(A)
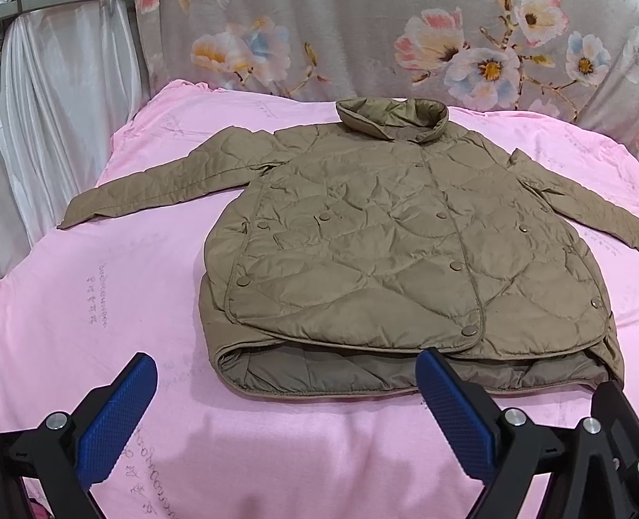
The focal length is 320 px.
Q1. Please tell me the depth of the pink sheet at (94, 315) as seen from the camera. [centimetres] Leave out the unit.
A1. 28.6

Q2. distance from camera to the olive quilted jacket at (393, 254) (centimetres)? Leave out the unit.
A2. 31.9

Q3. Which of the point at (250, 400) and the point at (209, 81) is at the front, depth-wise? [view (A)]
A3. point at (250, 400)

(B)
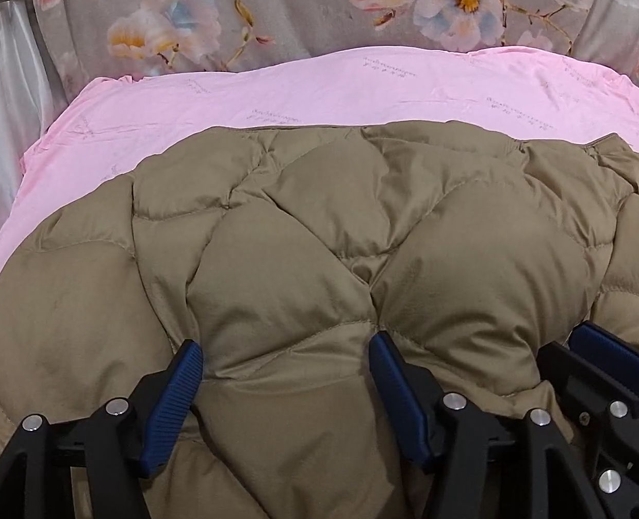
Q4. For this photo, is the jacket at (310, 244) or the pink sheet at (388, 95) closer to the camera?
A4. jacket

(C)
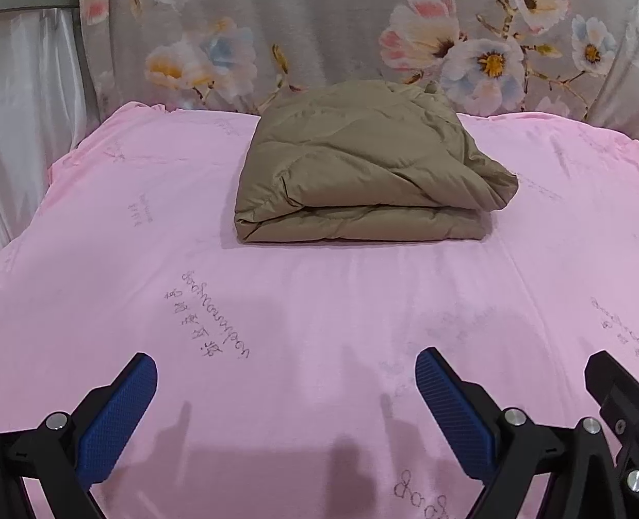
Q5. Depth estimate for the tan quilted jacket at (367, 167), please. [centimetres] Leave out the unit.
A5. 24.4

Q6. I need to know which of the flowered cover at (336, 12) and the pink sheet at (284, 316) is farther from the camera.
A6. flowered cover

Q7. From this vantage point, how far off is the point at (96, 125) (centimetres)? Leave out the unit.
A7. 55.6

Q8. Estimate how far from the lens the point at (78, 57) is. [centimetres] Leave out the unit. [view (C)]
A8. 41.9

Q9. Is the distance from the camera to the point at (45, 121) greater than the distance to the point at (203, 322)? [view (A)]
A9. yes

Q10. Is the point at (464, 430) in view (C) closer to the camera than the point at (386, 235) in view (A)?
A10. yes

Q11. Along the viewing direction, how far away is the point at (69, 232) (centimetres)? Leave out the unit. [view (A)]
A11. 40.2

